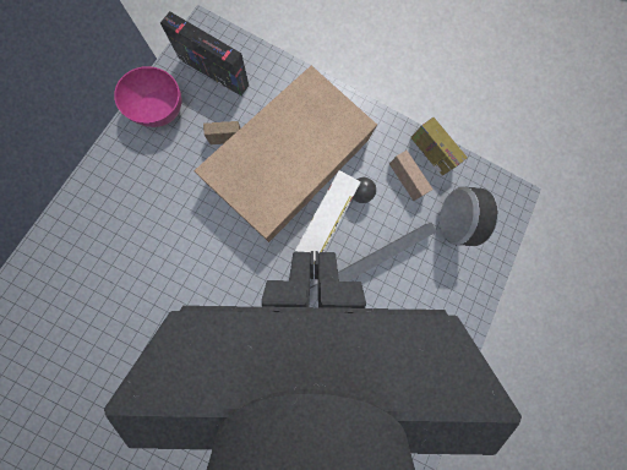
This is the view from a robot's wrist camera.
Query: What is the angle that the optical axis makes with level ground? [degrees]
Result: approximately 81 deg
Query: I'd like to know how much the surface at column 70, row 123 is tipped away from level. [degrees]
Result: approximately 90 deg
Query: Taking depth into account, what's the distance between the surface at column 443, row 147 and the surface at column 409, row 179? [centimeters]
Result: approximately 7.2 cm
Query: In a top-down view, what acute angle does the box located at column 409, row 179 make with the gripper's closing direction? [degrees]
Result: approximately 58 deg
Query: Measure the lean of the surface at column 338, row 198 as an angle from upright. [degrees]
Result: approximately 90 deg
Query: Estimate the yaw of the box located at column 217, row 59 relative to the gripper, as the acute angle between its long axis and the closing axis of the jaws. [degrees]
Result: approximately 29 deg
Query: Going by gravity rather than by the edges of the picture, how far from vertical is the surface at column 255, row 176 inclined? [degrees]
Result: approximately 90 deg
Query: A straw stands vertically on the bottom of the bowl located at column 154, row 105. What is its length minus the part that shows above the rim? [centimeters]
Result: approximately 3.0 cm
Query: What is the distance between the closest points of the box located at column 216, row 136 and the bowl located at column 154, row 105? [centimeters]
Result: approximately 4.3 cm
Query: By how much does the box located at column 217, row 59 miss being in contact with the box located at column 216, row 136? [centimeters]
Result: approximately 6.2 cm
